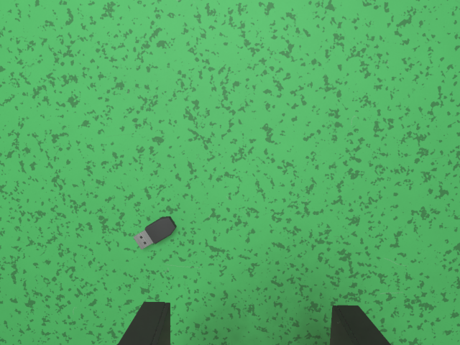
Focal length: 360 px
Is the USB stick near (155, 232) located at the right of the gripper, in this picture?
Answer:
No.
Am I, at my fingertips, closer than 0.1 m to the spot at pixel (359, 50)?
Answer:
No.
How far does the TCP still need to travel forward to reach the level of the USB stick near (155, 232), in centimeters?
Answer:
About 13.8 cm.
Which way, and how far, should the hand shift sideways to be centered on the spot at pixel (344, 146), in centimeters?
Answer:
7.7 cm to the right.
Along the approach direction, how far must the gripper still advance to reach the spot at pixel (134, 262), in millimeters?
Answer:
About 147 mm.
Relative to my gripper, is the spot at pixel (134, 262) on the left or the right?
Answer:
Left.
